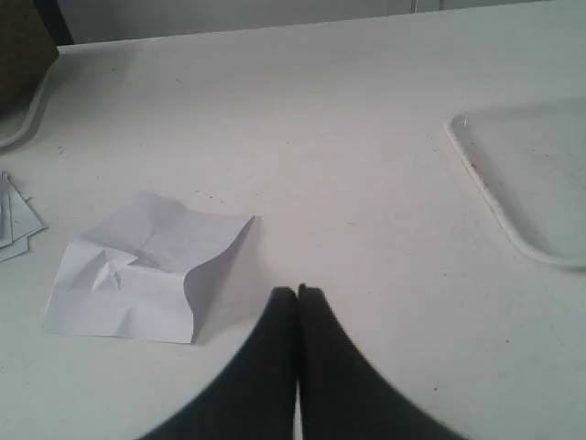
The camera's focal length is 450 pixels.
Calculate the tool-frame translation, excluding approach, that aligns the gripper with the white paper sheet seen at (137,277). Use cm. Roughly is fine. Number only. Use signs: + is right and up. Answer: (-10, -8)
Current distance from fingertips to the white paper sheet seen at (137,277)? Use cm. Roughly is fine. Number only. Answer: 21
